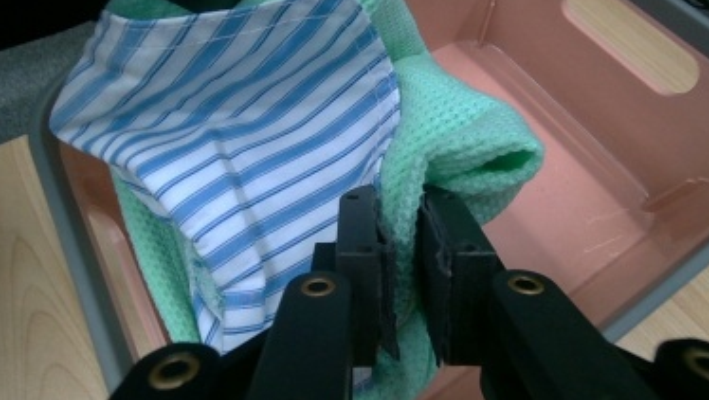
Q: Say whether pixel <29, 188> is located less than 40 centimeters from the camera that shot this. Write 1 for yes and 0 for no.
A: 1
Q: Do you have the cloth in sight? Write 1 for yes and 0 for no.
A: 1
